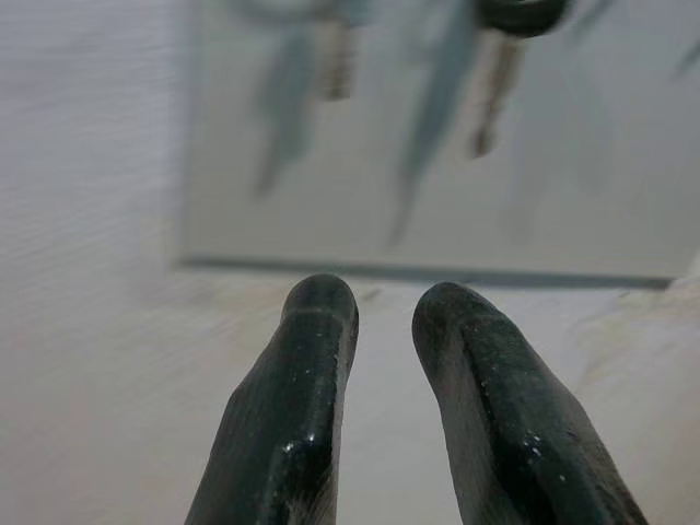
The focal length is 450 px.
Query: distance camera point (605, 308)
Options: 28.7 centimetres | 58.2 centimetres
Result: 28.7 centimetres
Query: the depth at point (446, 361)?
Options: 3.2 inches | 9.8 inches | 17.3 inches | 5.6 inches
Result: 3.2 inches
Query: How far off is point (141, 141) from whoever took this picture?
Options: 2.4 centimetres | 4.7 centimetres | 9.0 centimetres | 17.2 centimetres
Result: 17.2 centimetres
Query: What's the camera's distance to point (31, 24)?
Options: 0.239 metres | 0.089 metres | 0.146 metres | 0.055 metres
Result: 0.146 metres
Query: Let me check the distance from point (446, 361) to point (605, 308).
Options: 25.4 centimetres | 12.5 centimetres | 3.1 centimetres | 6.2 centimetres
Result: 25.4 centimetres
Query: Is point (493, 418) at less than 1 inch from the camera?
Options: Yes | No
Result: No
